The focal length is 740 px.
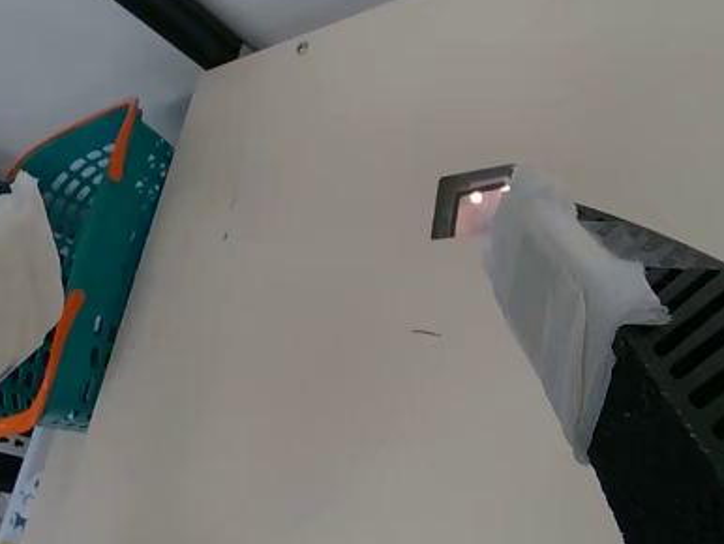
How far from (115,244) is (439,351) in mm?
409

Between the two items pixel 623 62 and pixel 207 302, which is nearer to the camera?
pixel 623 62

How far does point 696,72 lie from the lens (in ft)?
1.49

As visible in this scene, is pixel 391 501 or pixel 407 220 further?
pixel 407 220

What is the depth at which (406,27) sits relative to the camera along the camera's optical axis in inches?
25.30

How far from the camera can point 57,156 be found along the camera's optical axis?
0.97m

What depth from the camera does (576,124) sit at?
0.49 meters

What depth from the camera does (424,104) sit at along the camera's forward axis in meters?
0.59

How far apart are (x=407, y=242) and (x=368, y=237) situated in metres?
0.04

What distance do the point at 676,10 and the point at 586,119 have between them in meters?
0.09

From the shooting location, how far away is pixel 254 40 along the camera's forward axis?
0.85 metres

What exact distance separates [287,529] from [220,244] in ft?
0.92

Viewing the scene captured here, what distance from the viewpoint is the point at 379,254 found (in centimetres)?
56.3

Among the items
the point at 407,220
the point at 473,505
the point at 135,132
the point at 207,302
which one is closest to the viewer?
the point at 473,505

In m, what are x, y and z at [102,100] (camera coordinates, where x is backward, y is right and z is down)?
(-1.051, -0.383, -0.253)

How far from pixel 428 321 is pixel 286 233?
18.3cm

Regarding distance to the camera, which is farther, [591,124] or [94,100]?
[94,100]

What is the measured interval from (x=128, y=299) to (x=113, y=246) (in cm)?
5.7

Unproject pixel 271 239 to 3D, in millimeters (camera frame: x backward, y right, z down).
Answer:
(-648, -81, -29)

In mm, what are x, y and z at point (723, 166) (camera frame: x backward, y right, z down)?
(-425, 204, -60)

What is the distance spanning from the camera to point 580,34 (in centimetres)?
52.0

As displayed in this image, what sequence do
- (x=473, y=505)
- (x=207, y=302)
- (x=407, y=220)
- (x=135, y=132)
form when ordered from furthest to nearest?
(x=135, y=132) > (x=207, y=302) > (x=407, y=220) > (x=473, y=505)

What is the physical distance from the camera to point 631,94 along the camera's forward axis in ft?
1.57
